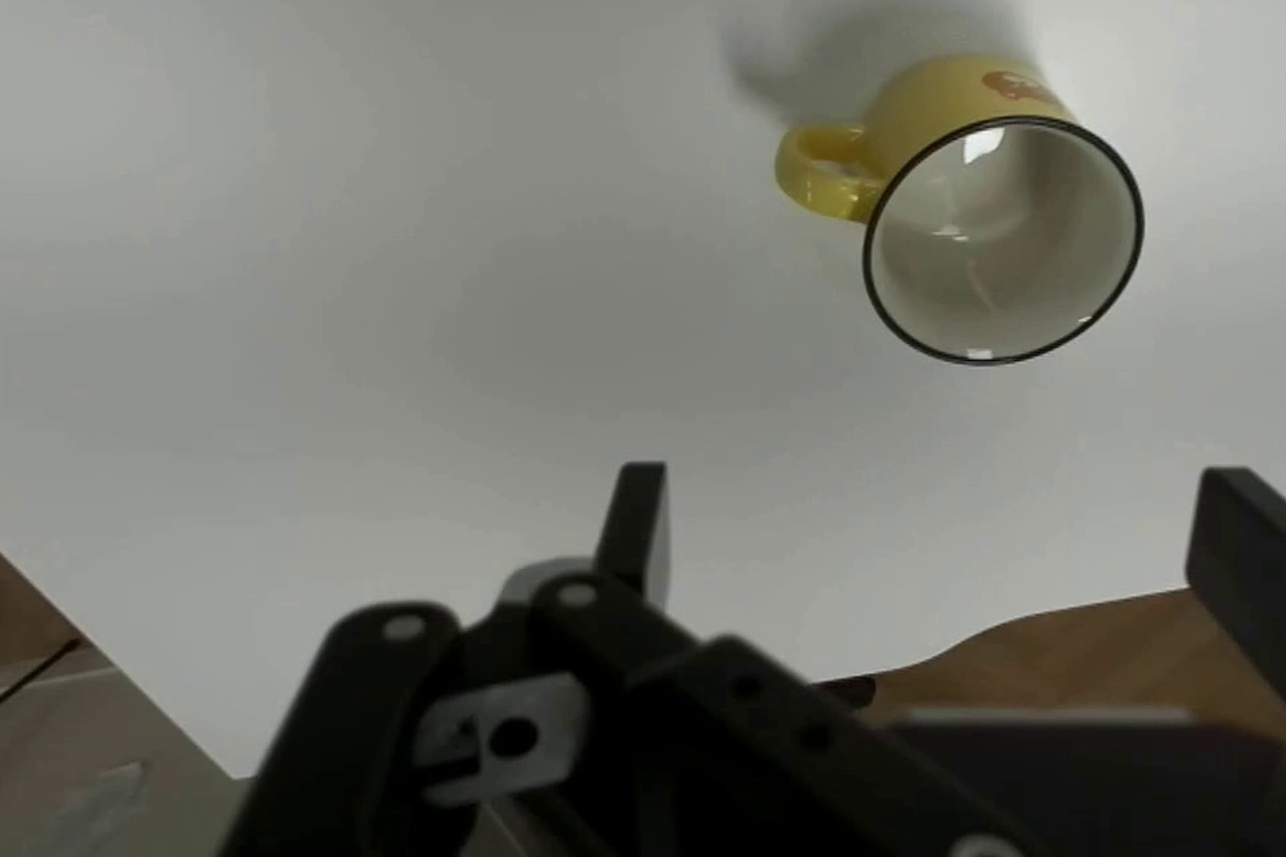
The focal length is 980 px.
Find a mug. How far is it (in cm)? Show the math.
Pixel: (988, 188)
Opposite edges: (885, 86), (1075, 336)
Apparent size = sqrt((1075 - 885)^2 + (336 - 86)^2) = 314 px
Real size: about 12.0 cm
Depth = focal length * real size / apparent size = 980 * 12.0 / 314 = 37.5 cm
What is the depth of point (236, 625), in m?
0.581
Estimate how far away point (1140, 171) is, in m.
0.412
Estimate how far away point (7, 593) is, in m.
1.723
